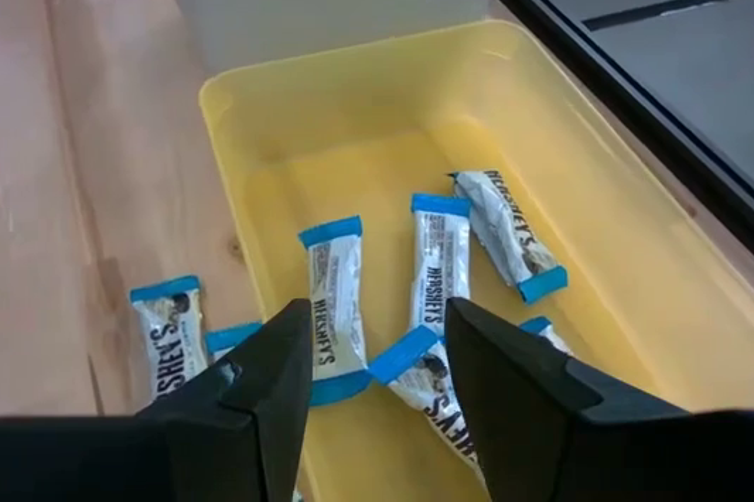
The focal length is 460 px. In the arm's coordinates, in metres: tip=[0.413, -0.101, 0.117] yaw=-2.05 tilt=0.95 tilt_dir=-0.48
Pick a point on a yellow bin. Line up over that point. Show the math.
Yellow bin: at (344, 126)
Going straight down, the gripper lands at: (366, 433)
Error right in the picture: about -0.011 m
Error up in the picture: about 0.172 m
Picture right, in the arm's axes = (cos(yaw), sin(yaw)) = (cos(-2.05), sin(-2.05)) = (-0.461, -0.887)
Picture up, in the arm's axes = (-sin(yaw), cos(yaw)) = (0.887, -0.461)
Move = error right * picture right + error up * picture up = -0.011 * (-0.461, -0.887) + 0.172 * (0.887, -0.461) = (0.158, -0.070) m
Goal = tip + move = (0.413, -0.101) + (0.158, -0.070) = (0.571, -0.171) m
Distance to move = sqrt(0.158^2 + (-0.070)^2) = 0.173 m
Already lined up (within 0.02 m)? 0.173 >= 0.02, so no
